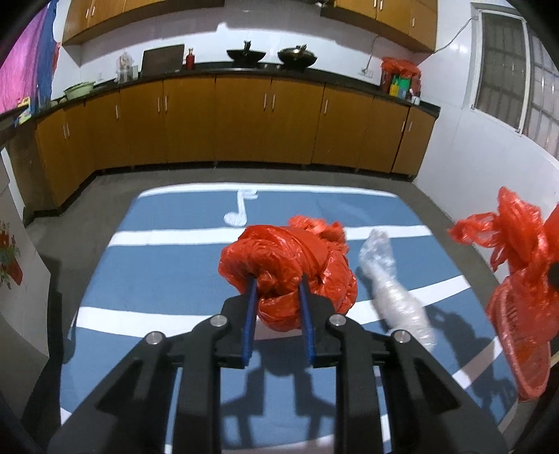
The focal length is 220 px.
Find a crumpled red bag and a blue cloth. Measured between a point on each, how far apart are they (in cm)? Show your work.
Crumpled red bag: pixel (280, 265), depth: about 11.1 cm
Blue cloth: pixel (168, 265), depth: about 22.8 cm
Gap in the image plane: about 13.4 cm
Depth gap = 22.8 - 11.1 = 11.7 cm
Straight-line distance = sqrt(gap in the image plane^2 + depth gap^2) = sqrt(13.4^2 + 11.7^2) = 17.8 cm
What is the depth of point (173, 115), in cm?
122.1
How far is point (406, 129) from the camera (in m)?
1.477
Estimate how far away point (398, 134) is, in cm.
151.3
